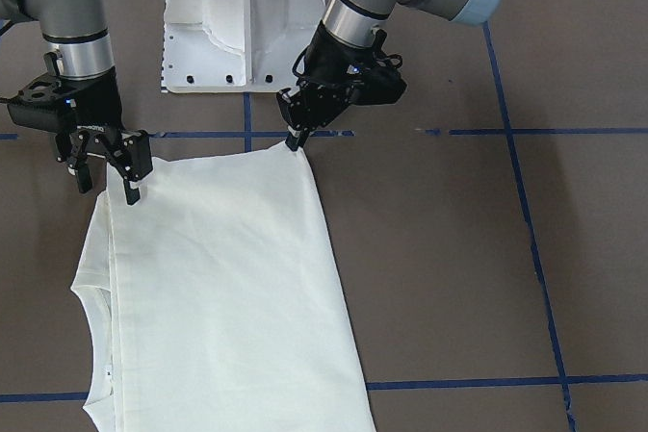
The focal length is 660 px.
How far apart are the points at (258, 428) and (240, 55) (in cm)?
57.4
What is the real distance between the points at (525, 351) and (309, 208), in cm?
34.8
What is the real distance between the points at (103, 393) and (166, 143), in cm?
38.7
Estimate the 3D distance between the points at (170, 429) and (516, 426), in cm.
42.8
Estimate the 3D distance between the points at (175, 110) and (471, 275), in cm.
50.6
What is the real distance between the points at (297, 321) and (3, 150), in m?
0.503
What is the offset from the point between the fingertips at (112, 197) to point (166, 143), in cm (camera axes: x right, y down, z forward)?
6.2, -9.0, 6.3
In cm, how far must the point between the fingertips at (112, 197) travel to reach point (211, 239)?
15.0
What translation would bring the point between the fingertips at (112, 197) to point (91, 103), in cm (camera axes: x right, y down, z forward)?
1.1, -9.3, -12.5
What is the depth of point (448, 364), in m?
0.860
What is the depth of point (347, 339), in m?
0.848
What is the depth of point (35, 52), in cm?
104.6
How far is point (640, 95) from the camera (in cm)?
106.9
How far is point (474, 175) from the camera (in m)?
0.986
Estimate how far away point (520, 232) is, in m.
0.956
